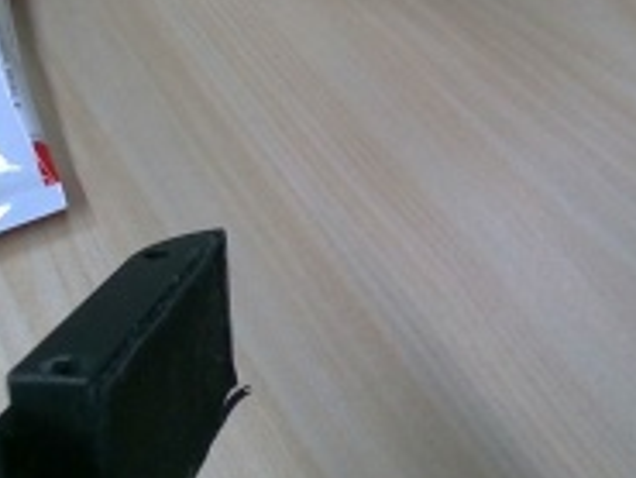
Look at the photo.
- need distance the surface at [462, 400] to the surface at [218, 462]
- Taking depth into account, the surface at [462, 400] and the surface at [218, 462] are 2.1 inches apart.
- how far the surface at [568, 452] from the surface at [338, 146]
- The surface at [338, 146] lies at a distance from the surface at [568, 452] of about 3.8 inches.
- Which object has the greater depth, the surface at [159, 335] or the surface at [513, 18]?
- For the surface at [159, 335] versus the surface at [513, 18], the deeper object is the surface at [513, 18].
- What's the z-distance of the surface at [338, 146] from the camera?
- The surface at [338, 146] sits 7.9 inches from the camera.
- Length of the straight line joining the surface at [70, 256] and the surface at [159, 335]?
- The surface at [70, 256] and the surface at [159, 335] sit about 5.1 inches from each other.
- Tell me how far into the scene the surface at [70, 256] sits, measured from the camera.
- The estimated depth of the surface at [70, 256] from the camera is 7.9 inches.
- how far away is the surface at [568, 452] from the camera in this shot
- Seen from the camera, the surface at [568, 452] lies at a depth of 6.0 inches.
